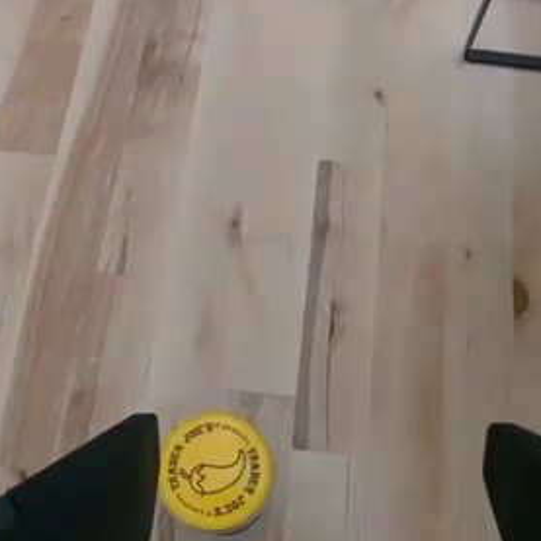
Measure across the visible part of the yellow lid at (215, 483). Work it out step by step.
True size ~ 4.8 cm
Edge pixels: (215, 413), (215, 532)
Size in the image = 532 - 413 = 119 px
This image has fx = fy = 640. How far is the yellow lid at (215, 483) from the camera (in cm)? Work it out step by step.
Depth = focal length * true size / size in the image = 640 * 4.8 / 119 = 25.8 cm
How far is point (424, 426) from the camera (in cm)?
37.7
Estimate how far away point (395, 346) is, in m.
0.392
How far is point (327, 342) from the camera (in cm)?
39.2
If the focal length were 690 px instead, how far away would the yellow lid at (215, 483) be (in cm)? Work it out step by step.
Depth = focal length * true size / size in the image = 690 * 4.8 / 119 = 27.8 cm
